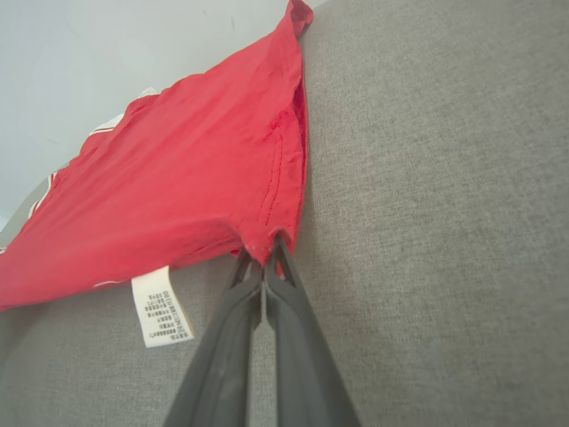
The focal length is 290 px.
Find how much deeper the spot at pixel (361, 306) is than the spot at pixel (406, 409) in this image. Use a full sentence. -> The offset in depth of the spot at pixel (361, 306) relative to the spot at pixel (406, 409) is 24 millimeters.
Find how much deeper the spot at pixel (102, 79) is than the spot at pixel (517, 410) in this image. Use a full sentence. -> The offset in depth of the spot at pixel (102, 79) relative to the spot at pixel (517, 410) is 520 millimeters.
Find how much deeper the spot at pixel (226, 266) is than the spot at pixel (558, 243) in this image. Use a full sentence. -> The offset in depth of the spot at pixel (226, 266) relative to the spot at pixel (558, 243) is 61 millimeters.
depth from camera for the spot at pixel (38, 372)
Use a full sentence. -> The spot at pixel (38, 372) is at a depth of 191 millimeters.
Say how far the spot at pixel (406, 409) is from the spot at pixel (517, 410). Use a full sentence. -> The spot at pixel (517, 410) lies at a distance from the spot at pixel (406, 409) of about 32 millimeters.
